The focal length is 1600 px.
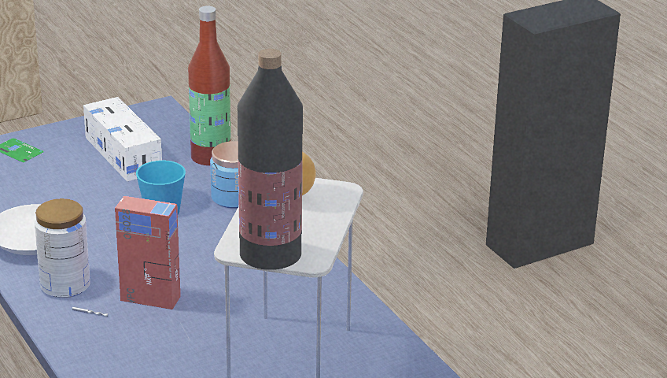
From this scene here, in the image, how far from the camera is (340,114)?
4552 mm

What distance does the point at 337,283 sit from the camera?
266.0 cm

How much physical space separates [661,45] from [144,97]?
1.622 metres

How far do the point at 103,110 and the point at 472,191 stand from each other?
1423 mm

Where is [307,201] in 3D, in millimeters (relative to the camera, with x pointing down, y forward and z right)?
(18, 2387, -38)

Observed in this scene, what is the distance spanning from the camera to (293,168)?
2160mm

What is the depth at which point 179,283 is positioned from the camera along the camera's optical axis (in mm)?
2601

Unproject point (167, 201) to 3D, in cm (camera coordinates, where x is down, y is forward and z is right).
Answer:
(2.1, 279.7, -28.9)

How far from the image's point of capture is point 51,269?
101.43 inches

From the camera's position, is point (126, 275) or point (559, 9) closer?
point (126, 275)

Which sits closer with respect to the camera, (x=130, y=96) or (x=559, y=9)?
(x=559, y=9)

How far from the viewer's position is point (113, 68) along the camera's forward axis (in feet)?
15.699

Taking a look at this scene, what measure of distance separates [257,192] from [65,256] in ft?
1.722

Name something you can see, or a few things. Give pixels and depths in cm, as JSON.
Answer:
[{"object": "bottle", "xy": [208, 92], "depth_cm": 291.5}, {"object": "box", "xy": [120, 136], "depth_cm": 293.5}]

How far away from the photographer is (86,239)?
2.587 m

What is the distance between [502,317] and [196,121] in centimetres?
106.9

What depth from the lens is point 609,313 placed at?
3718 millimetres

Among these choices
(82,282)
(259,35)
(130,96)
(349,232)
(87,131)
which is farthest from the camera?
(259,35)
